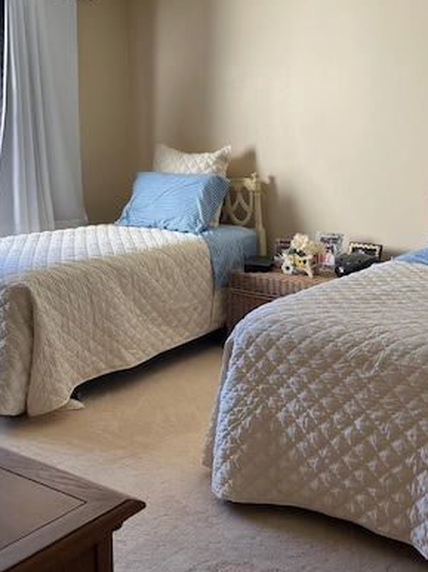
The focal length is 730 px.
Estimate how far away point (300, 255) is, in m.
3.949
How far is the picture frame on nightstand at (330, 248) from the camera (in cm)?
403.9
